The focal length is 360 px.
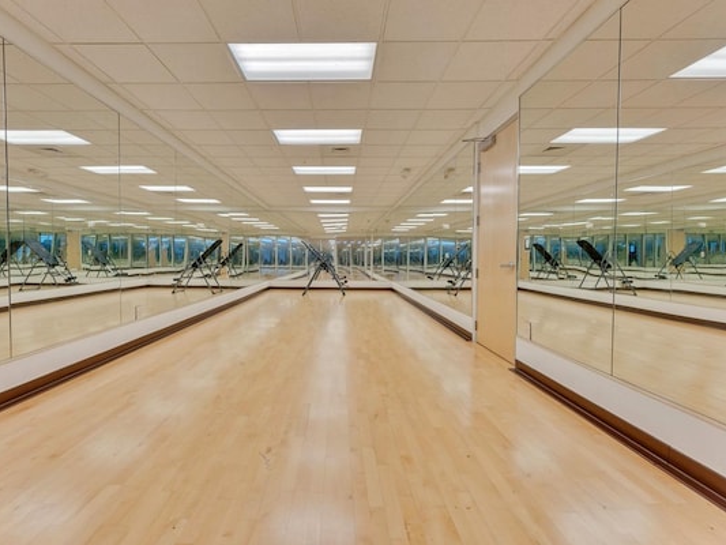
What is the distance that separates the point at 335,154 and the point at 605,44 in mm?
3656

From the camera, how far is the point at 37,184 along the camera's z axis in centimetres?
500

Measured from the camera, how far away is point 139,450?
1.93m

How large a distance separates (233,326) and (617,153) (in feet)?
17.7

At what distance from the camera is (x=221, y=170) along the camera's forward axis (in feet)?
22.0

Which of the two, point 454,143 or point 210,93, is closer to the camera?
point 210,93

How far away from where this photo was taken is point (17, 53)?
2.62m

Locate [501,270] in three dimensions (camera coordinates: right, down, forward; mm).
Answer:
(1546, -25, 4189)

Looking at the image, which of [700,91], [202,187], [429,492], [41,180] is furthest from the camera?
[202,187]

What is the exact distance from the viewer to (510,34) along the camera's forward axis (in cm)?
279

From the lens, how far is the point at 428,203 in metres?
7.70

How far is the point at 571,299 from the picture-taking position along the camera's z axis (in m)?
5.43

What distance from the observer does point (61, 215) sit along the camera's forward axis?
5691 millimetres

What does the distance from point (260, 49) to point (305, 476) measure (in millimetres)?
3106

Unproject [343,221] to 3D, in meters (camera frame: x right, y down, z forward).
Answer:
(-0.80, -1.98, 13.79)

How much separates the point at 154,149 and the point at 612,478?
5.87 metres

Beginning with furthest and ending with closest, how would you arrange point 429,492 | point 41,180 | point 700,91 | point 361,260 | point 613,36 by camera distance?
1. point 361,260
2. point 41,180
3. point 700,91
4. point 613,36
5. point 429,492

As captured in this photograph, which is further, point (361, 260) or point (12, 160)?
point (361, 260)

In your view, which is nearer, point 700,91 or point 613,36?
point 613,36

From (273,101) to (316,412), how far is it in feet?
10.2

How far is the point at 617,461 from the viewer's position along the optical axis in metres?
2.07

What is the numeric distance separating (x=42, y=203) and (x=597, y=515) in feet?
24.1

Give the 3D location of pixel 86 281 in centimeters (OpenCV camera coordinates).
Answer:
(-505, 16, 611)
